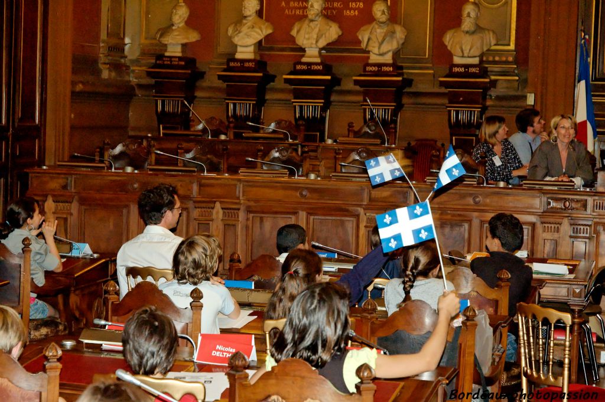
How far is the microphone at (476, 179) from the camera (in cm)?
675.4
